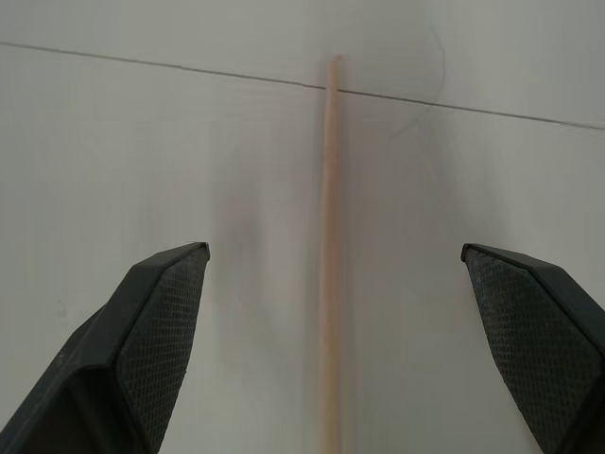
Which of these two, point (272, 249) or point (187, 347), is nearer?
point (187, 347)

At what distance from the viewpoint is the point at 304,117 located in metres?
0.158

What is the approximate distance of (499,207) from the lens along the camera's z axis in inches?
5.93

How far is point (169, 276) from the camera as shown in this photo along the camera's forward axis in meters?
0.075

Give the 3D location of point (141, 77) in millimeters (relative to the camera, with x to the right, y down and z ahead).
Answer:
(-69, -66, 161)

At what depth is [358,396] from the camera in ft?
0.396

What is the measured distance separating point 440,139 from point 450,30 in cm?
5.8

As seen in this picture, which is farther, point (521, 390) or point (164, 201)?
point (164, 201)

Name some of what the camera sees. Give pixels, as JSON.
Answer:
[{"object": "loose chopstick", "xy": [327, 265]}]

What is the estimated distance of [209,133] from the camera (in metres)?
0.155

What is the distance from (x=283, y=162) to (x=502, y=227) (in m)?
0.091

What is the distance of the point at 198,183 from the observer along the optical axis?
0.485 feet

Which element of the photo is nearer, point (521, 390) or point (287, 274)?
point (521, 390)

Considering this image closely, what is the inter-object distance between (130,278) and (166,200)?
7.8 centimetres

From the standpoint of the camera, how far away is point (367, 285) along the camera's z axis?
0.135 metres

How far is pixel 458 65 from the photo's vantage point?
17.0 cm

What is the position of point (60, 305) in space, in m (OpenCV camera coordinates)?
(-0.083, 0.026, 0.129)
